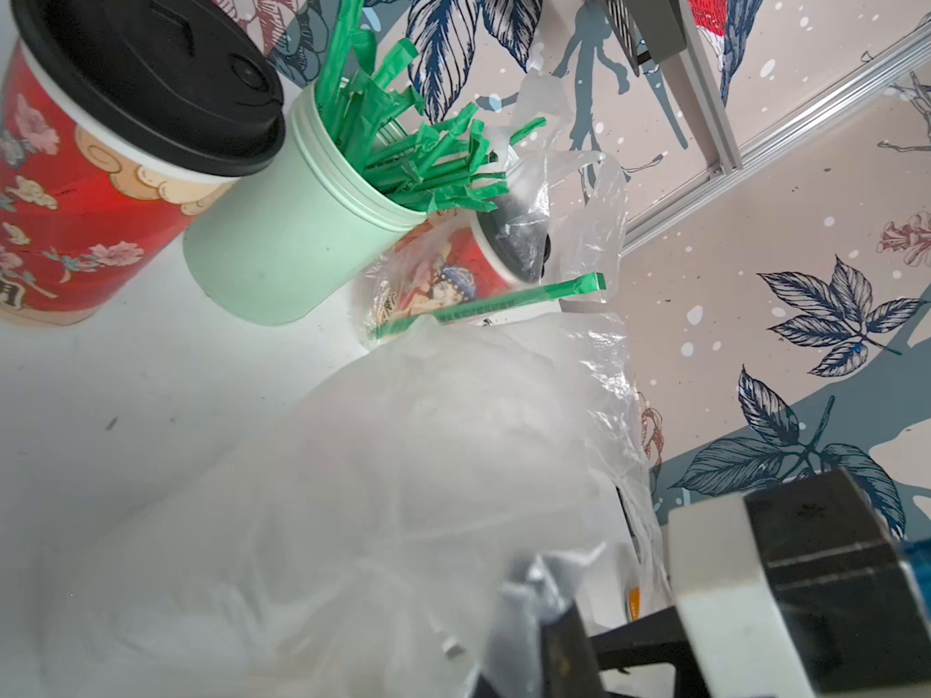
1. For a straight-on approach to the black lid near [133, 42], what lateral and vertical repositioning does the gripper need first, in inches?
5.3 in to the left, then 3.8 in up
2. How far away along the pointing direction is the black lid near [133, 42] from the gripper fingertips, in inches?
4.5 in
